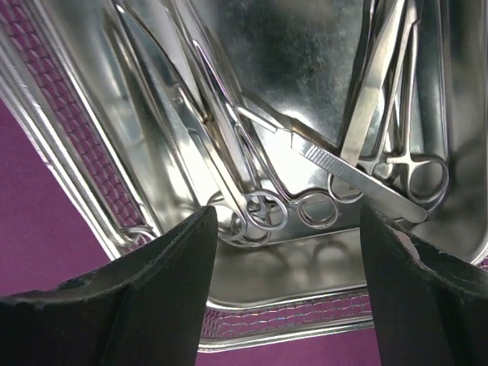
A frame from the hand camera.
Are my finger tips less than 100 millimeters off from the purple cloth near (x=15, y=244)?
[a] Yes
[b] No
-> b
